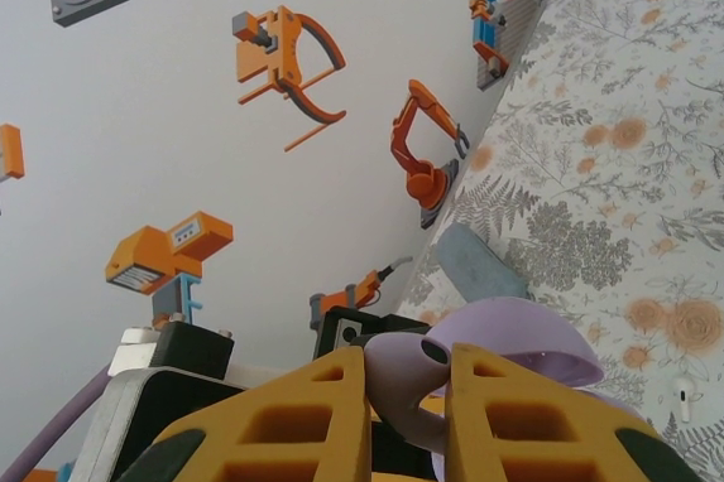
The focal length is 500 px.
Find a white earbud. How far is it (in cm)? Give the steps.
Position in the image: (684, 384)
Opposite edges: (684, 376), (684, 422)
Span in pixels = 422 - 376 = 46 px
True span ≈ 3.4 cm
Depth = focal length · true span / span in pixels = 500 · 3.4 / 46 = 37.0 cm
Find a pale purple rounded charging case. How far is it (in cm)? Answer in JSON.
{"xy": [518, 328], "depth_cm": 11.4}
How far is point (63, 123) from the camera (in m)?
0.527
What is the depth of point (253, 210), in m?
0.652
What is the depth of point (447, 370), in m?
0.086
